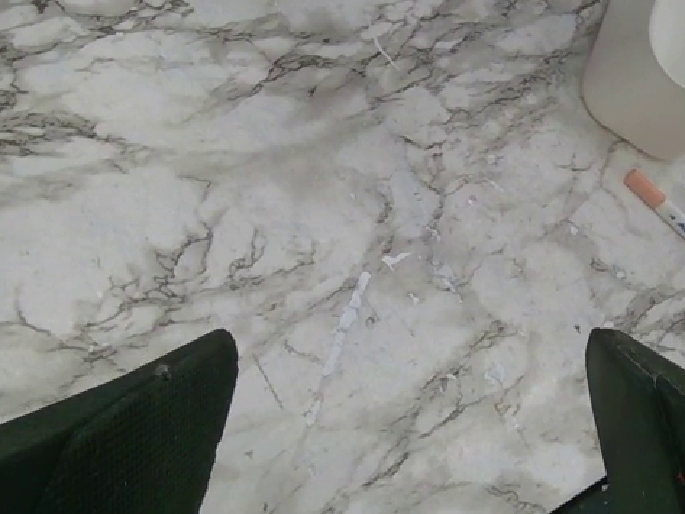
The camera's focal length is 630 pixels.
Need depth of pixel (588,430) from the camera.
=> 37.5cm
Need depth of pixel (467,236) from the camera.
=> 38.4cm
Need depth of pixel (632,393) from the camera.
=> 11.0cm
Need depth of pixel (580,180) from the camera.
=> 41.4cm
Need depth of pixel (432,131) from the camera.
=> 39.4cm
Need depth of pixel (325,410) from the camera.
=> 34.1cm
